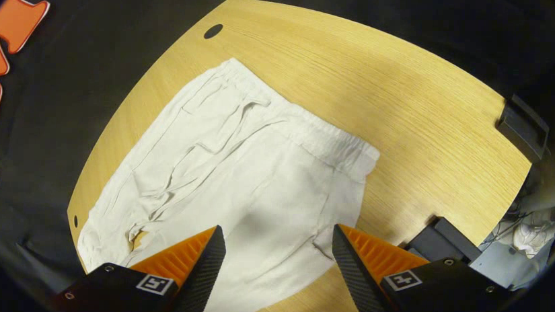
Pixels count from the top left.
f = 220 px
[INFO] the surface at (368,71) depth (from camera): 22.9 centimetres
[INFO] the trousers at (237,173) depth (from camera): 24.3 centimetres
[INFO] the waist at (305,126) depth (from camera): 23.0 centimetres
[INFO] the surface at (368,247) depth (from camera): 11.0 centimetres
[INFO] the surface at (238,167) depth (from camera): 24.5 centimetres
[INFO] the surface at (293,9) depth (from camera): 31.8 centimetres
